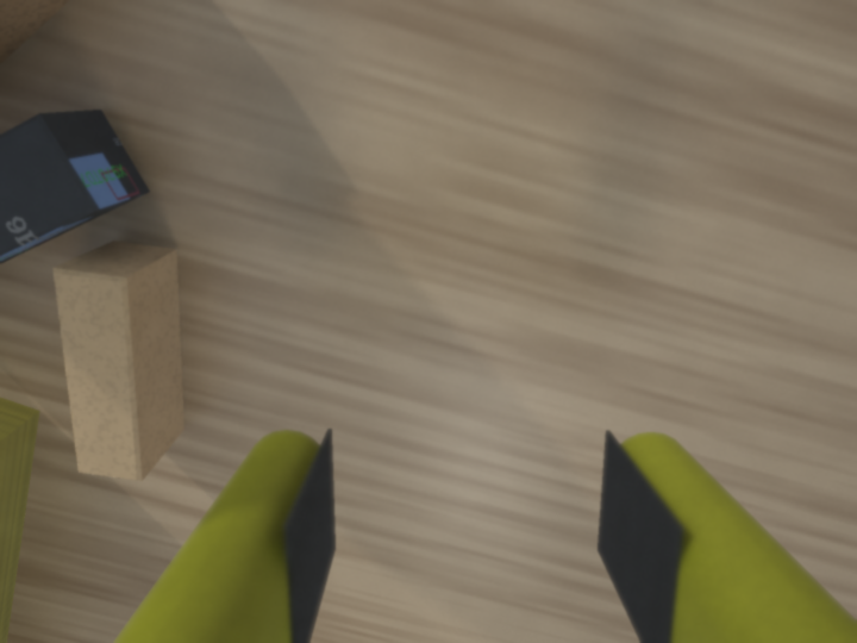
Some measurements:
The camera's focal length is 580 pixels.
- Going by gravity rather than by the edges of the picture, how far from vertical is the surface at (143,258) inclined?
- 0 degrees.
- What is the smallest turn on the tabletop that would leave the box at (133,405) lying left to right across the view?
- 83 degrees.
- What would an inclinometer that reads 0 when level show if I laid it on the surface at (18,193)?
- 0 degrees.
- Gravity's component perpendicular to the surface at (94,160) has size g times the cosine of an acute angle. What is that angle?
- 90 degrees.
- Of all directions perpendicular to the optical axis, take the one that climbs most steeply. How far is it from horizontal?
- 22 degrees.
